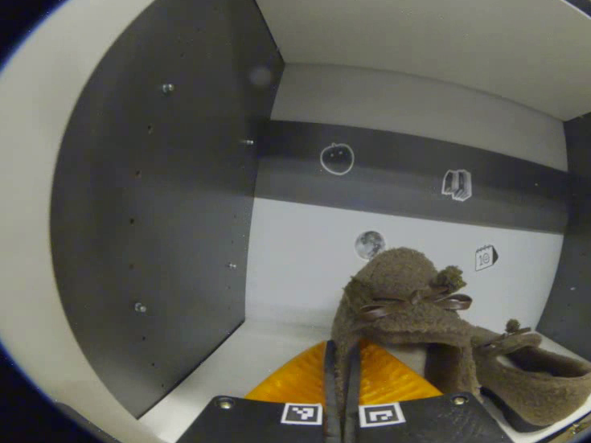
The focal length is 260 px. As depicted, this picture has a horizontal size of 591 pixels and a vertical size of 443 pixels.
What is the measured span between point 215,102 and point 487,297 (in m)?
0.391

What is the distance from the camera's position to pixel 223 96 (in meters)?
0.196

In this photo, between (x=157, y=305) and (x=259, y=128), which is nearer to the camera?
(x=157, y=305)

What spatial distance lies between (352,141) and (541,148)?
0.903 ft

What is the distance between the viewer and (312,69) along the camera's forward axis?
0.938 feet

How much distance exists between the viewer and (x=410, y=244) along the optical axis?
0.885ft

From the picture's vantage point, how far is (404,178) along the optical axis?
10.54 inches

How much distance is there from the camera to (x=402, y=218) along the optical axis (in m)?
0.272

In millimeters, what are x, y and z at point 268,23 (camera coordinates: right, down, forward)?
(-41, -237, 197)

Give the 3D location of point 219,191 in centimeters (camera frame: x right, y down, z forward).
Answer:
(-7.3, -3.1, 23.5)

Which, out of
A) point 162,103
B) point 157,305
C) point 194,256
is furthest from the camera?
point 194,256

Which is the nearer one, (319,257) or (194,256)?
(194,256)

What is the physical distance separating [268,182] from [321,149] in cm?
7.7

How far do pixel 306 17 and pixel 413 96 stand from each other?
170mm

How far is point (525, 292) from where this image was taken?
0.235 metres

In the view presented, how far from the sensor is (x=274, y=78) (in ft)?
0.907

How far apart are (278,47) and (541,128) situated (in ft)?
1.260

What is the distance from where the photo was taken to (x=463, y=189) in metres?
0.252

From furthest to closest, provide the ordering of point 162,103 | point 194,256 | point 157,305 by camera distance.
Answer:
point 194,256, point 157,305, point 162,103

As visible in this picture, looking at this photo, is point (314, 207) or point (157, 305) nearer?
point (157, 305)

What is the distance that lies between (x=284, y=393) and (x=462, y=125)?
1.116ft

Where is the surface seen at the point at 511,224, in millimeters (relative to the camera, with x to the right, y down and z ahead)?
(267, 8, 238)

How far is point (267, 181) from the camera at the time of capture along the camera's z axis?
30.6 cm
